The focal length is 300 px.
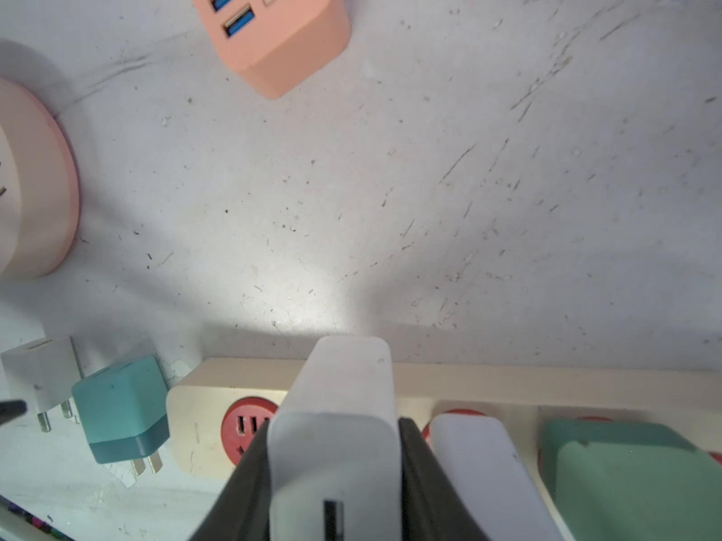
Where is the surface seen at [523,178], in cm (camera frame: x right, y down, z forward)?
(6.7, -3.6, 13.3)

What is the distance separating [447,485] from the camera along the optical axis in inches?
2.88

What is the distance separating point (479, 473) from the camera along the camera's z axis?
0.101 meters

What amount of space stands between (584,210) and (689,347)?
0.228 feet

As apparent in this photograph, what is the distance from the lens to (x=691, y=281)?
0.135 metres

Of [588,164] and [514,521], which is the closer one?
[514,521]

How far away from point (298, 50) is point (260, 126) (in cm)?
3.8

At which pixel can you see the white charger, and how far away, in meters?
(335, 383), 0.088 meters

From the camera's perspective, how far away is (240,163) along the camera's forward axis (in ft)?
0.469

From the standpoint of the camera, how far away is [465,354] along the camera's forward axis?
0.150m

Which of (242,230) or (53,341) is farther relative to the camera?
(53,341)

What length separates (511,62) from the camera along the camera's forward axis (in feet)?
0.410

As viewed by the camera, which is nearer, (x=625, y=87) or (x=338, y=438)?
(x=338, y=438)

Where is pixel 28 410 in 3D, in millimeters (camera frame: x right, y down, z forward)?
(-191, 75, 159)

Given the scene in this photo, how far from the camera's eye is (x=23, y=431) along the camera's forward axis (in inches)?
7.77

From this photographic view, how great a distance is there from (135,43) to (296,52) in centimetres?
9.3

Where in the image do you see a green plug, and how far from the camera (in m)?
(638, 477), 0.104 m

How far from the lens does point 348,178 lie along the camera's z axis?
13.9 centimetres

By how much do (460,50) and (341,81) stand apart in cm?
5.0
